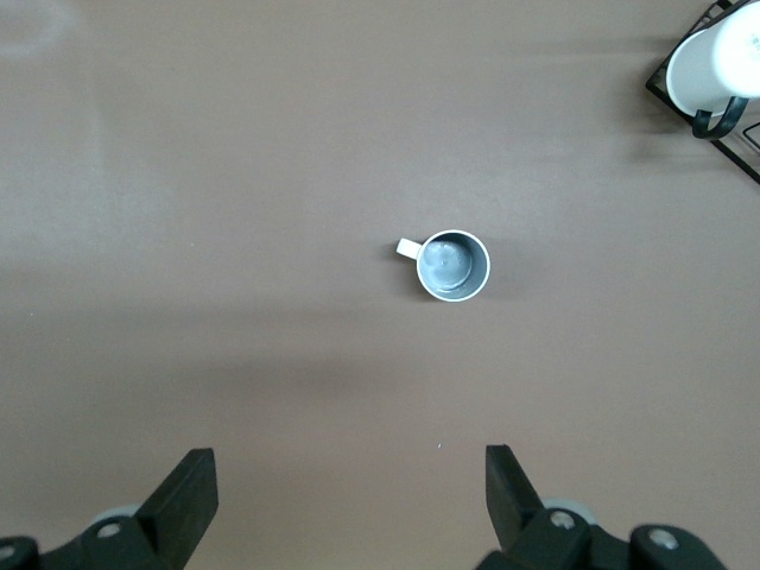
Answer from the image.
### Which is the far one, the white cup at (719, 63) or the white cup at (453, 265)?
The white cup at (453, 265) sits farther back.

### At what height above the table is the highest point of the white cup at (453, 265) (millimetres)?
It reaches 57 millimeters.

